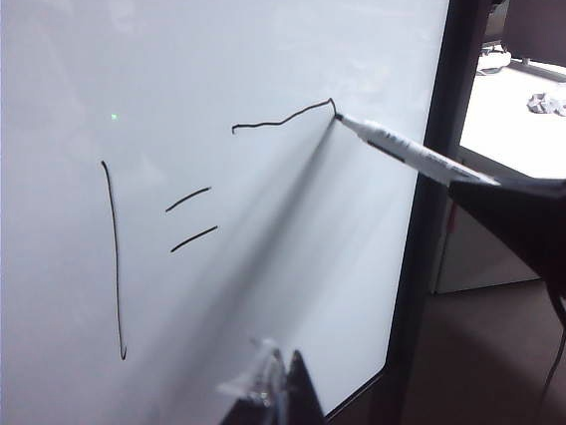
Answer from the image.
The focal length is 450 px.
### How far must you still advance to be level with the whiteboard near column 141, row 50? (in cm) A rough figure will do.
About 14 centimeters

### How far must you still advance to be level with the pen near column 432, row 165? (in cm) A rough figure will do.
About 18 centimeters

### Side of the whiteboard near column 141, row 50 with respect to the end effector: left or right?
Left

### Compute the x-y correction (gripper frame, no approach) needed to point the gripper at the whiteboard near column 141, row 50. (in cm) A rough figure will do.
Left 8 centimeters, then up 3 centimeters

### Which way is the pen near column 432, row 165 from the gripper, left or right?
Right

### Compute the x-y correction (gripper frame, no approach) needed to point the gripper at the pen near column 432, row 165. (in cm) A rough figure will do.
Right 7 centimeters, then down 4 centimeters

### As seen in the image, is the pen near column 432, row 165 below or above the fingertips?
Above

